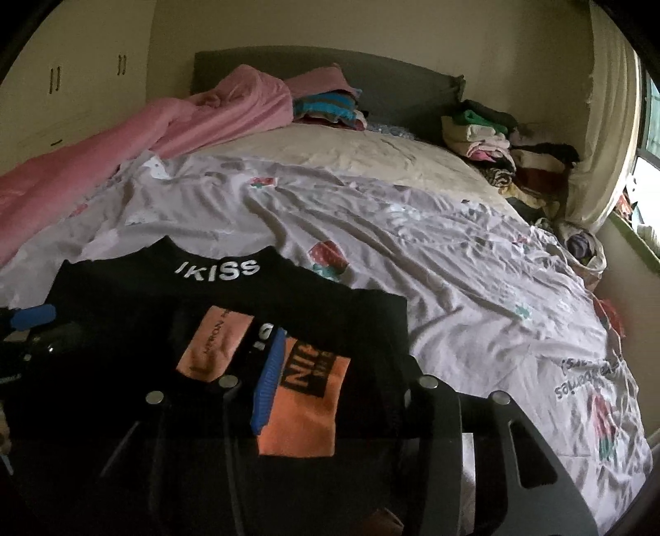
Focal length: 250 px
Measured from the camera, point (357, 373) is 6.9 in away.
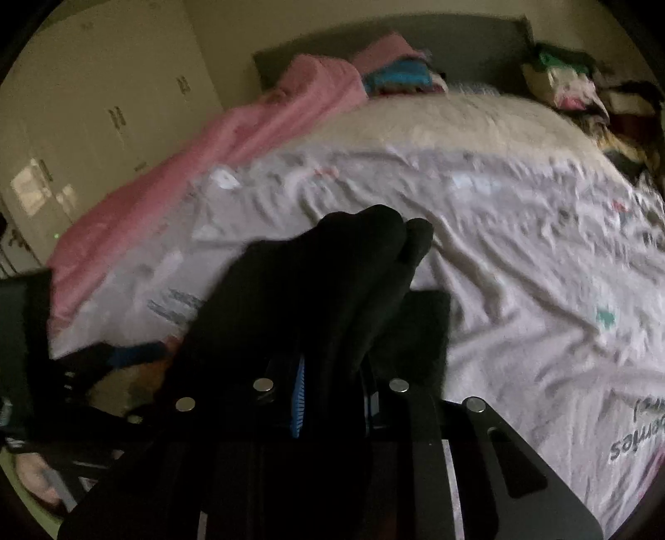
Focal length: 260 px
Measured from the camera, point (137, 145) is 59.7 in away.
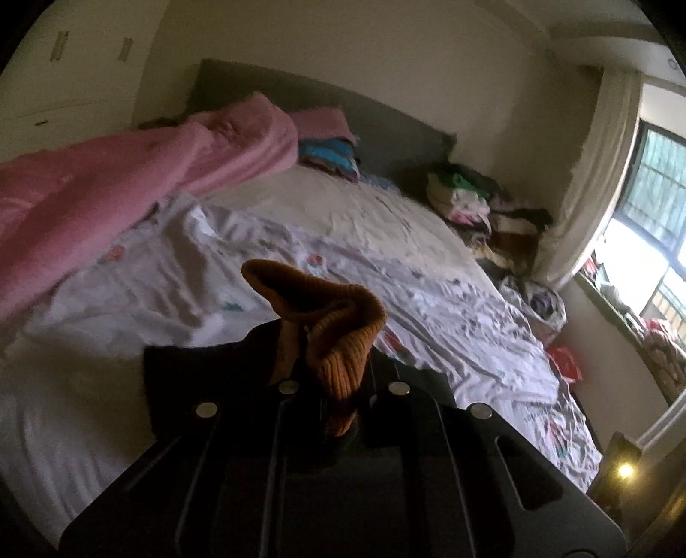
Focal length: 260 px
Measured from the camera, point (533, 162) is 80.9 in away.
